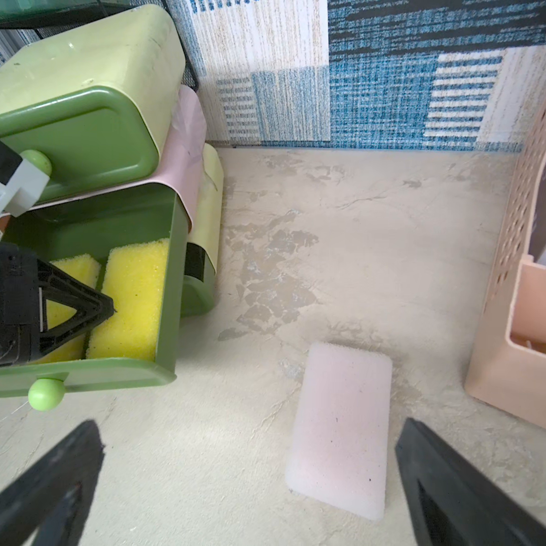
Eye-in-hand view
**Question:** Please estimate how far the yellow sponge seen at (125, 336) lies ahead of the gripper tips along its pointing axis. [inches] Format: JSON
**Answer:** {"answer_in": 5.9}

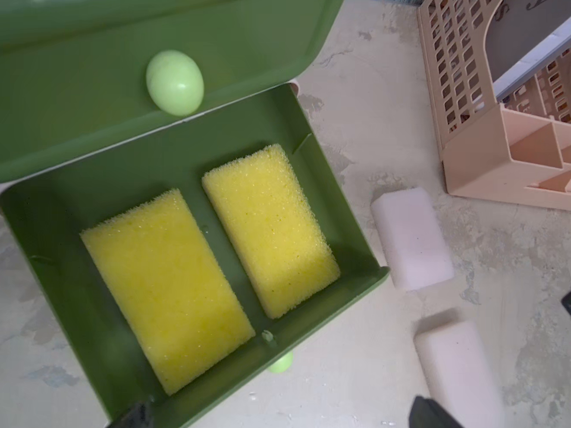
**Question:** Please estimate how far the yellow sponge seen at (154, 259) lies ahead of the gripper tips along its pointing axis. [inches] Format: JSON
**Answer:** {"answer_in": 4.3}

